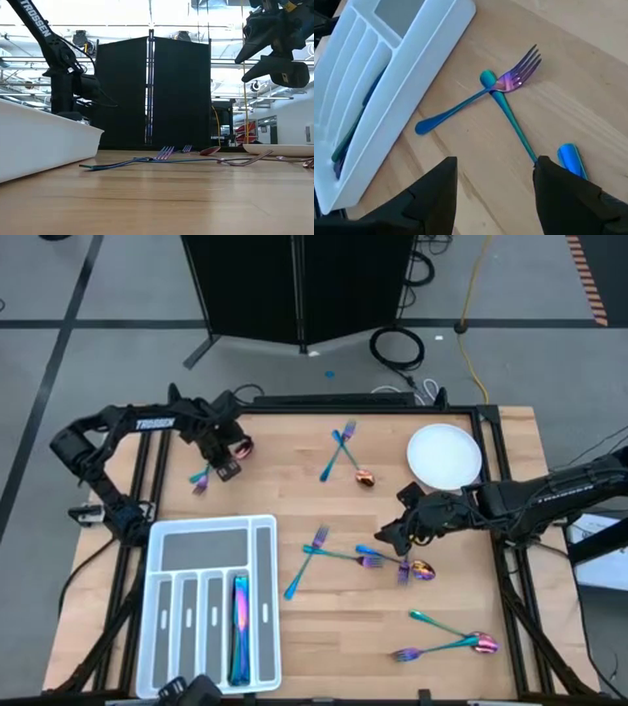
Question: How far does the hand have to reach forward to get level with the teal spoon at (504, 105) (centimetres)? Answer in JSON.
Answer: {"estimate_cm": 17.6}

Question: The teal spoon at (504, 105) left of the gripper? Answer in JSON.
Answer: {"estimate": false}

